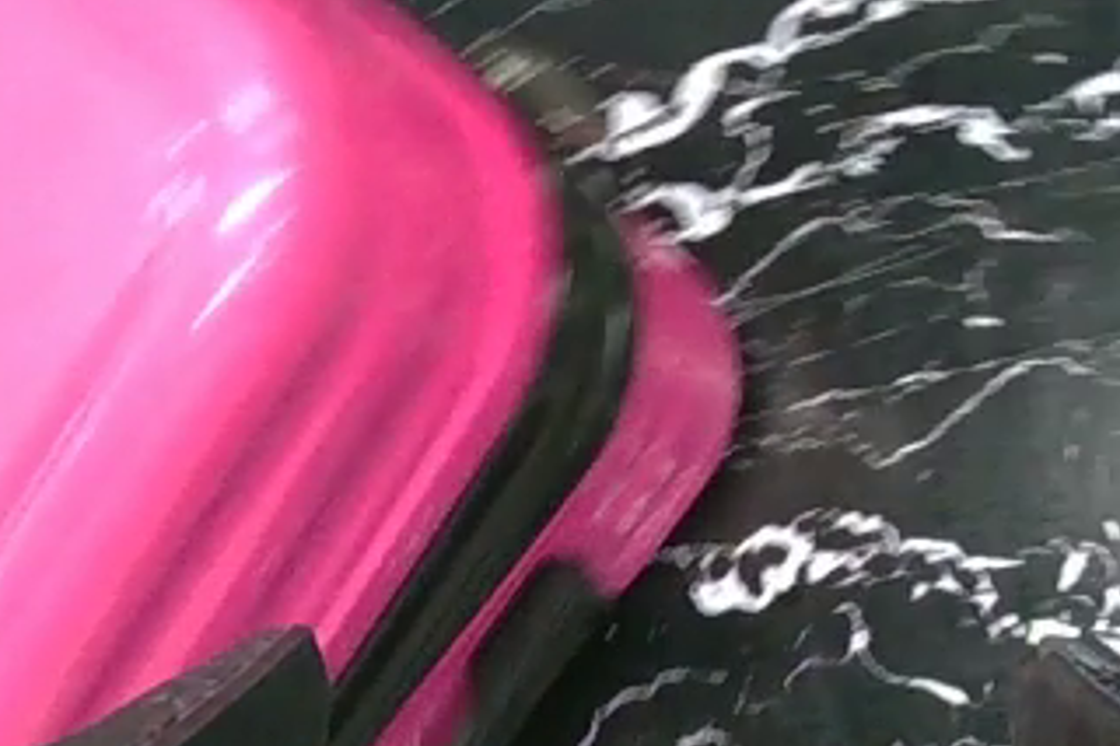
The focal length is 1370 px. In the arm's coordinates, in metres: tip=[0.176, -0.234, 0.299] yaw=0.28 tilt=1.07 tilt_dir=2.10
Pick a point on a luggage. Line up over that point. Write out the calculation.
Luggage: at (64, 306)
Where the gripper would land: (1060, 702)
Error right in the picture ≈ -0.157 m
Error up in the picture ≈ 0.073 m
Picture right, in the arm's axes = (cos(yaw), sin(yaw)) = (cos(0.28), sin(0.28)) = (0.961, 0.276)
Picture up, in the arm's axes = (-sin(yaw), cos(yaw)) = (-0.276, 0.961)
Move = error right * picture right + error up * picture up = -0.157 * (0.961, 0.276) + 0.073 * (-0.276, 0.961) = (-0.171, 0.027) m
Goal = tip + move = (0.176, -0.234) + (-0.171, 0.027) = (0.005, -0.207) m
Distance to move = sqrt((-0.171)^2 + 0.027^2) = 0.173 m
Lined up before moving (within 0.02 m)? 0.173 >= 0.02, so no
